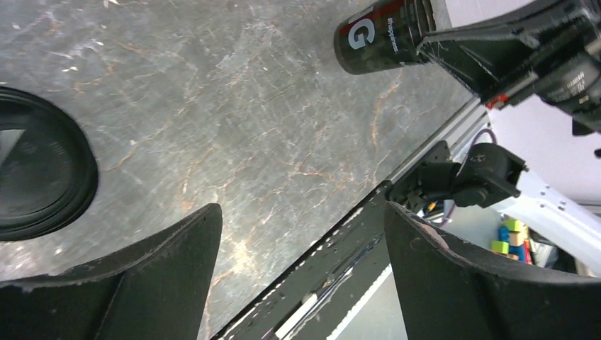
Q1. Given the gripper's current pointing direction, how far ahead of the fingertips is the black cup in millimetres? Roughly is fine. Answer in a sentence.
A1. The axial distance from the jaws to the black cup is 242 mm.

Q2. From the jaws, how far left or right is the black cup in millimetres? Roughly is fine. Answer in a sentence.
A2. The sideways correction needed to align the end effector with the black cup is 83 mm to the right.

